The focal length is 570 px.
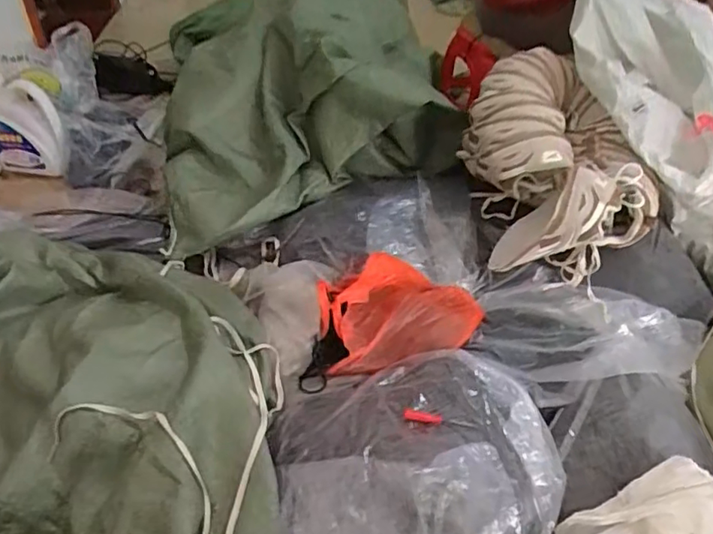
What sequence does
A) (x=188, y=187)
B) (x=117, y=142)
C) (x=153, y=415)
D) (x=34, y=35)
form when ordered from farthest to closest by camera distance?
1. (x=34, y=35)
2. (x=117, y=142)
3. (x=188, y=187)
4. (x=153, y=415)

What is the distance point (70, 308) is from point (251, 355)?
283 mm

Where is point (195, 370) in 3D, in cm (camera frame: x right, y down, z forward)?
(-20.7, 13.3, 73.6)

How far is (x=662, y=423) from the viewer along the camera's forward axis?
80.8 centimetres

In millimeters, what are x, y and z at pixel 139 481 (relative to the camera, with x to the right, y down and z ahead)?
(-242, 241, 641)

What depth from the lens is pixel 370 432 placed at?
709 mm

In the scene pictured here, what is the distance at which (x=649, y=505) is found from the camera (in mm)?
700

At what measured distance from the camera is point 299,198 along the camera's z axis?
1087mm

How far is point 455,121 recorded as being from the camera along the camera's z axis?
1.15 metres

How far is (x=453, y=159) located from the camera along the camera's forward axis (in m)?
1.21

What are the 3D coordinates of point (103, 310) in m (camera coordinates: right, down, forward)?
(-0.376, 0.064, 0.850)

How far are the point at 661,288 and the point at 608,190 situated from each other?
0.29 m

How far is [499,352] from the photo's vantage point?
0.93 m

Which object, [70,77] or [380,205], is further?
[70,77]

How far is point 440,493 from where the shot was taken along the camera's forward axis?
0.67 m

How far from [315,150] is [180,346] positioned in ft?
1.83

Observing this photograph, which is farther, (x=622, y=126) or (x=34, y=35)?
(x=34, y=35)

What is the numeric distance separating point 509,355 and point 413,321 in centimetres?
16.9

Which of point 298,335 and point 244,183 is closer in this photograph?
point 298,335

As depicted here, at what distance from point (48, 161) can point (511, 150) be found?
3.621 ft

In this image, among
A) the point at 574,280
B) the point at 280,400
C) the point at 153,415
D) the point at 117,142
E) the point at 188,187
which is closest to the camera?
the point at 153,415

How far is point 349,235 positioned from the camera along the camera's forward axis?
3.336 ft

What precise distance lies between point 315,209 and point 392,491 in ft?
1.94
